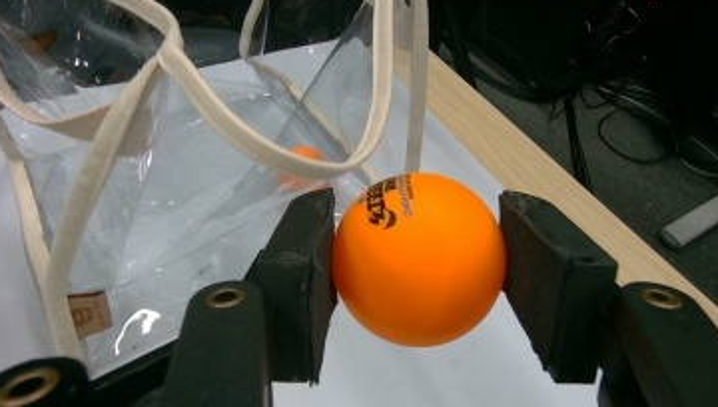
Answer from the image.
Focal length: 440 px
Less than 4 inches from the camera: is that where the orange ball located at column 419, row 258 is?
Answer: Yep
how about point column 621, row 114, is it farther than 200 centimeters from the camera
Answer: Nope
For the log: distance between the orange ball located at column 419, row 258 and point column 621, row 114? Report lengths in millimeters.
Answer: 1803 millimeters
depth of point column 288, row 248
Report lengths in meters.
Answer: 0.078 meters
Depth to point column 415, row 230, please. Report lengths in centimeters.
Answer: 8.6 centimeters
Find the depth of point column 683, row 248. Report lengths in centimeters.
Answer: 119.7 centimeters
